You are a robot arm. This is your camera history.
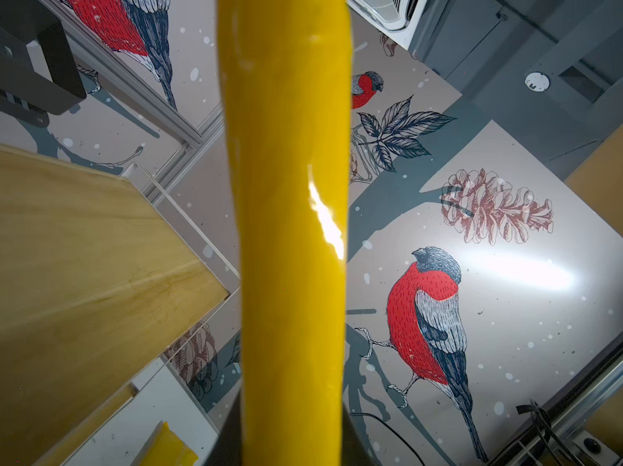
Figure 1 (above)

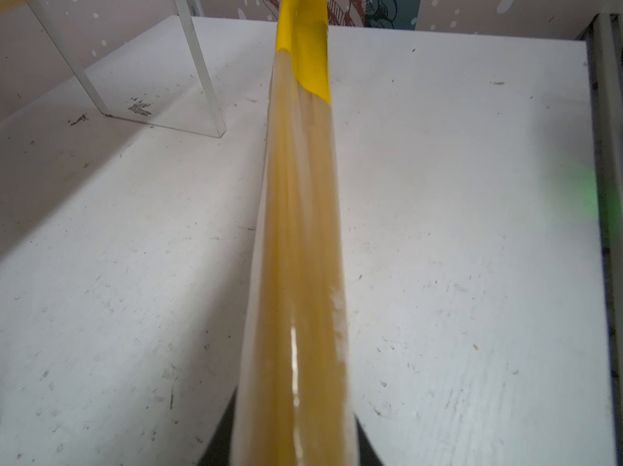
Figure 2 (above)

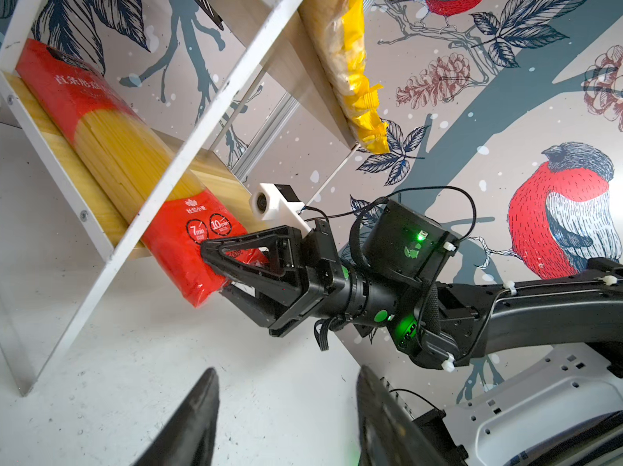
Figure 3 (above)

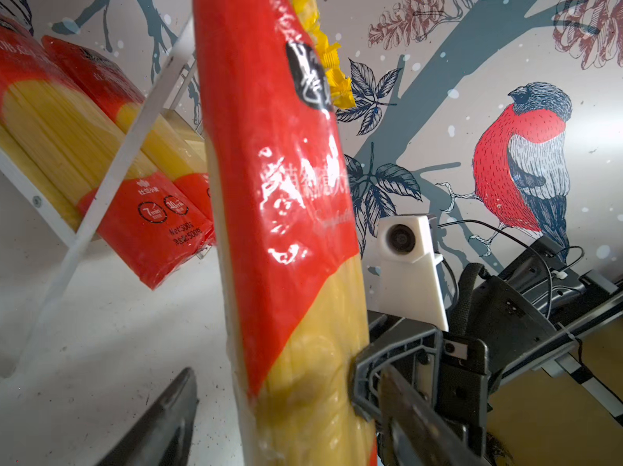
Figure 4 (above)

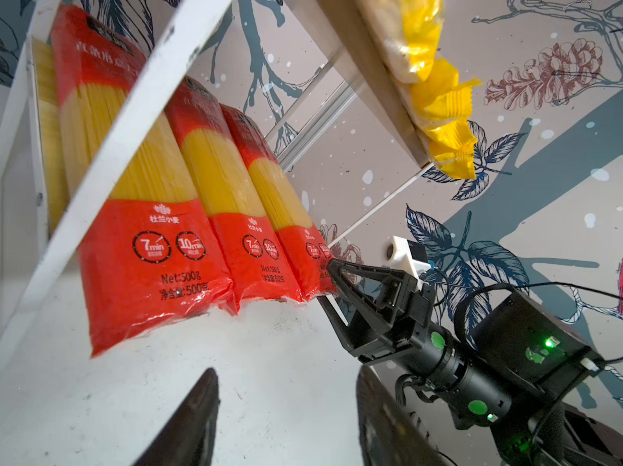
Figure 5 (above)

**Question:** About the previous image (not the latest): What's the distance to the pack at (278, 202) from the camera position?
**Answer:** I'd estimate 89 mm.

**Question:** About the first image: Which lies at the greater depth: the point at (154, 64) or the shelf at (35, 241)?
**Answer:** The point at (154, 64) is the more distant one.

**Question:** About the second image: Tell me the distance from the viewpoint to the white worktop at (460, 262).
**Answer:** 194 mm or so.

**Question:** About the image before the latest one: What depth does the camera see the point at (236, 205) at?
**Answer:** That's 83 mm.

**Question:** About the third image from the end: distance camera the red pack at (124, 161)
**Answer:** Roughly 195 mm from the viewpoint.

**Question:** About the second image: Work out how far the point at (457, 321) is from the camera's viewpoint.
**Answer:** It's roughly 173 mm from the lens.

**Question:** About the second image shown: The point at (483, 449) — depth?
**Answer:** 140 mm.

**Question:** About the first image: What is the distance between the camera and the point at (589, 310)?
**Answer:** Somewhere near 639 mm.

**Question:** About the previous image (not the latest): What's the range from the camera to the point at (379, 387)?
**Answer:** Maybe 98 mm.

